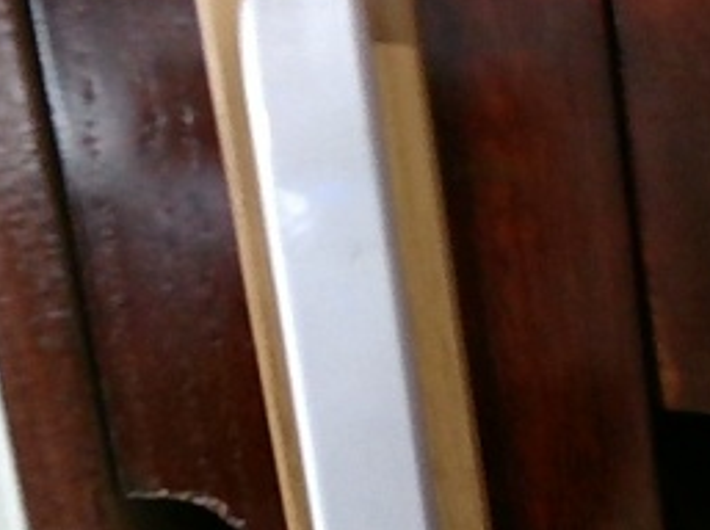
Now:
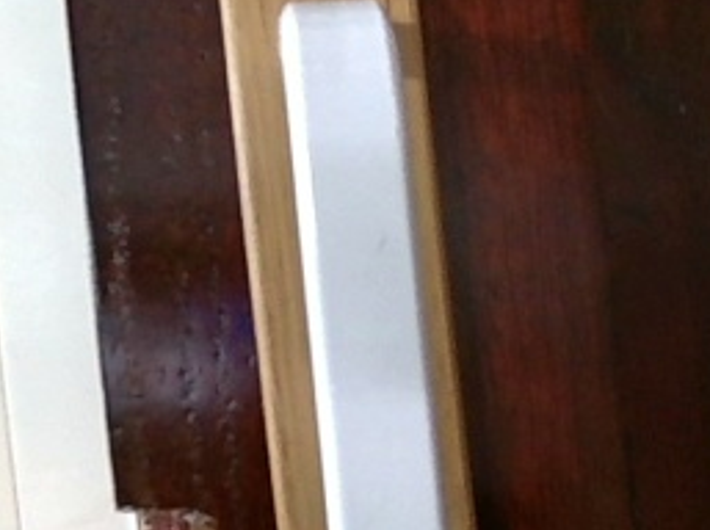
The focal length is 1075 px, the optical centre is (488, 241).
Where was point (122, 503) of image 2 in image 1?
moved
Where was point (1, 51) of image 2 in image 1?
out of view
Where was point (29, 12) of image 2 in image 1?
out of view
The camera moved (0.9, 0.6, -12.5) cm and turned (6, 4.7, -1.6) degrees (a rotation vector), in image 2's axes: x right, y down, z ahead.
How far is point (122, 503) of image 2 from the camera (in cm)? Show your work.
Match in image 1: it moved, so can't triangulate
Depth by eye ≈ 16.4 cm
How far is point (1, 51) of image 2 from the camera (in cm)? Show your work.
Match in image 1: out of view, so can't triangulate
Depth by eye ≈ 26.6 cm
